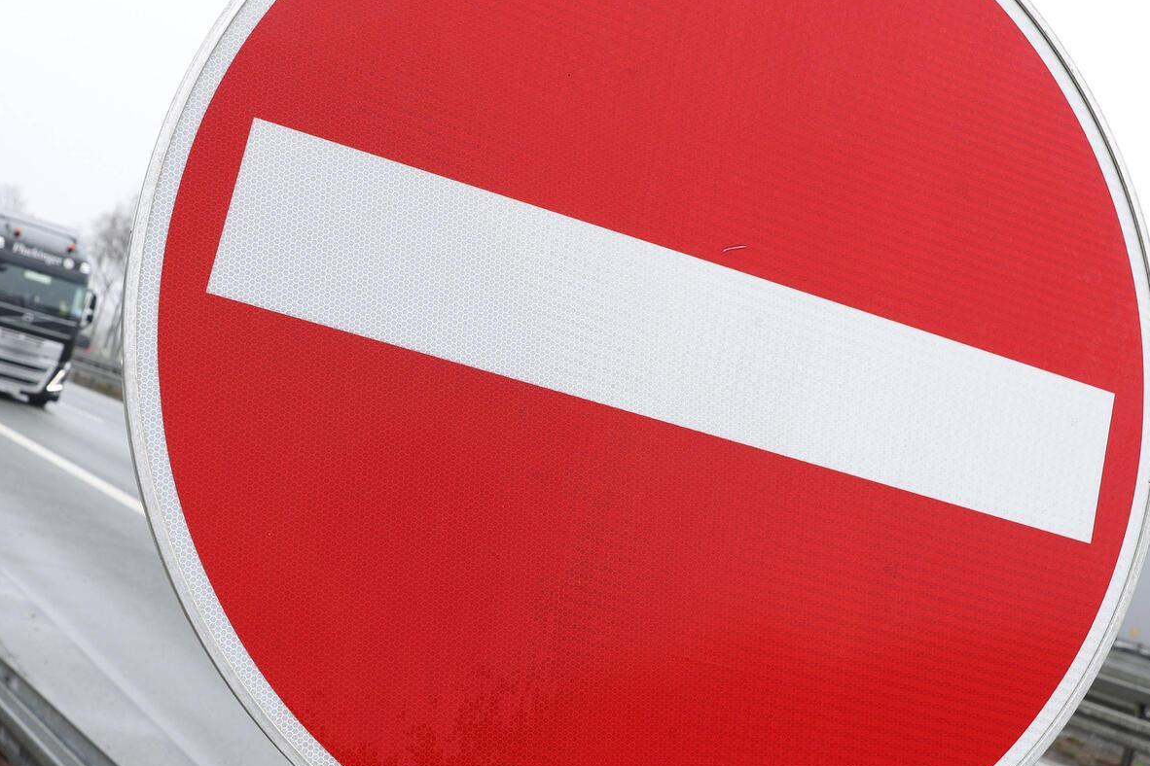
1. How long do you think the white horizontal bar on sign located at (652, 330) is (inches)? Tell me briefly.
23.6 inches, roughly.
